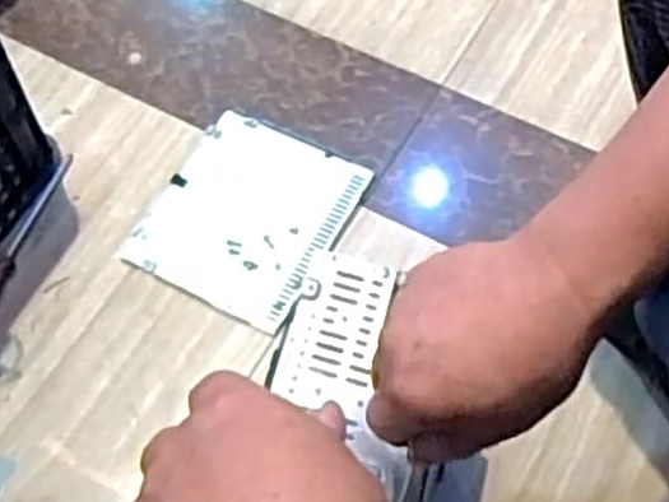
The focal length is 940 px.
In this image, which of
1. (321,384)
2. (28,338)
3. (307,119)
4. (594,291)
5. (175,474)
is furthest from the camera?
(307,119)

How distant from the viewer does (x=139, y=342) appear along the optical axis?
77.2cm

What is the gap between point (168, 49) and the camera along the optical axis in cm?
91.8

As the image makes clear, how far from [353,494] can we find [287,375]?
0.906 ft

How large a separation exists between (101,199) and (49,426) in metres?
0.213

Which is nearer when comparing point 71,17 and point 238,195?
point 238,195

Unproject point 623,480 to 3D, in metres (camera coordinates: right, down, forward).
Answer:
(0.216, 0.171, 0.700)

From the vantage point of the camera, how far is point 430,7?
93.5 centimetres

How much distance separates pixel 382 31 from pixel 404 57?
38 mm

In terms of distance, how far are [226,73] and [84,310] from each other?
10.67 inches

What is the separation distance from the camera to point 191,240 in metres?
0.810

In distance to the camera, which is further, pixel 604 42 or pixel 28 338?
pixel 604 42

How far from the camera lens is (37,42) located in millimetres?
929

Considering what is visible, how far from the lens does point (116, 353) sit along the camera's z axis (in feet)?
2.524

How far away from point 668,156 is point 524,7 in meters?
0.613

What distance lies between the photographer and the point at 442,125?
86.0 cm

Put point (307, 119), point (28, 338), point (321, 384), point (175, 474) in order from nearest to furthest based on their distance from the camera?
point (175, 474) < point (321, 384) < point (28, 338) < point (307, 119)

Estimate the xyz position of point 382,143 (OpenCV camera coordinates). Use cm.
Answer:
(4.4, -9.8, 85.6)

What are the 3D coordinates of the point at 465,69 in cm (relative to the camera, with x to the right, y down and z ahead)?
(12.5, -17.4, 89.6)

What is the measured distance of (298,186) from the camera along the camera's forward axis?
32.92 inches

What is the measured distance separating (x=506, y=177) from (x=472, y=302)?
45.6cm

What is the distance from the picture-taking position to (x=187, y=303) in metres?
0.783
